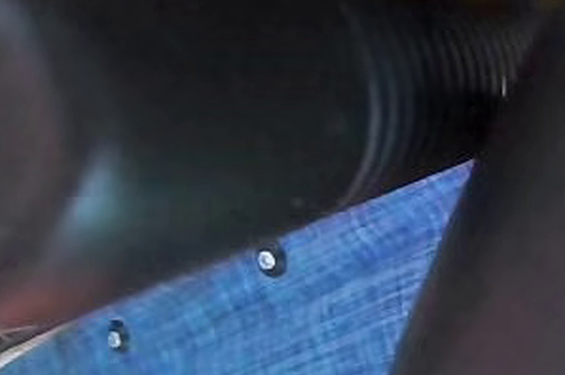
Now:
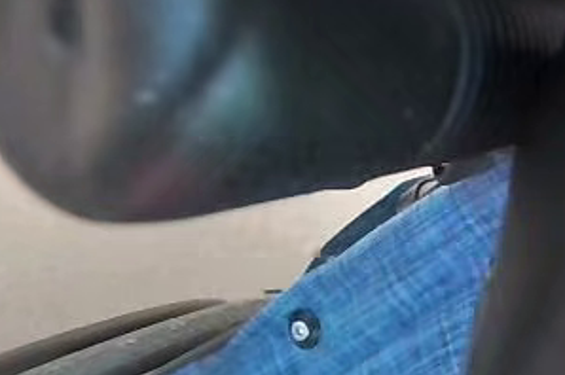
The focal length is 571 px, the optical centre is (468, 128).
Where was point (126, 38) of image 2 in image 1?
moved
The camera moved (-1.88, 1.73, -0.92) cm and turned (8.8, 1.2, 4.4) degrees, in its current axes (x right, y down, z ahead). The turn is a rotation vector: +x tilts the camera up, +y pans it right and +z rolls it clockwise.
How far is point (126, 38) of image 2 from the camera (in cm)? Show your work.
Match in image 1: it moved, so can't triangulate
Depth ~ 3.8 cm
